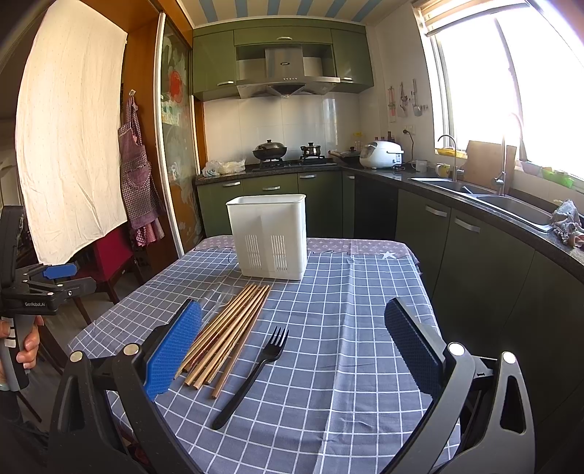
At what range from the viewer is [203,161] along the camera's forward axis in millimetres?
2064

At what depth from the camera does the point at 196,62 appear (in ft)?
4.782

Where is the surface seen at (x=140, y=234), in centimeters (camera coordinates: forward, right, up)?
(126.6, -100.2, 4.1)

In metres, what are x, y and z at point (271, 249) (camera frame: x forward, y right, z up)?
(0.418, -0.034, -0.016)

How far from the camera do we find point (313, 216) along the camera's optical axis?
2025mm

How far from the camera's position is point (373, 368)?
23.2 cm

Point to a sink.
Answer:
[504, 204]

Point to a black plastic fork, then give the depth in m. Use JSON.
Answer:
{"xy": [256, 372], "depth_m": 0.240}

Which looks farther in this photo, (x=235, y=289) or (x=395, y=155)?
(x=395, y=155)

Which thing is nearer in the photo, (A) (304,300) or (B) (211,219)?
(A) (304,300)

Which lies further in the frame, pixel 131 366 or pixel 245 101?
pixel 245 101

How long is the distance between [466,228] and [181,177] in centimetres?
174.9

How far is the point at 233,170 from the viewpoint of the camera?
6.512 feet

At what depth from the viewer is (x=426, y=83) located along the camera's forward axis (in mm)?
1149

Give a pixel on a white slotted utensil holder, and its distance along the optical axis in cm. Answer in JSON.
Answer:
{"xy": [269, 237], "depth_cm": 40.8}

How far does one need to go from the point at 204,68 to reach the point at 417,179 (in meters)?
1.983

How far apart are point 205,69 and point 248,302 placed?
2.138 metres

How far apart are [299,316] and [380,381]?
0.164 meters

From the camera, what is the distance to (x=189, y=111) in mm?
1638

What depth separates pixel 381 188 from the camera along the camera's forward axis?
125.1 centimetres
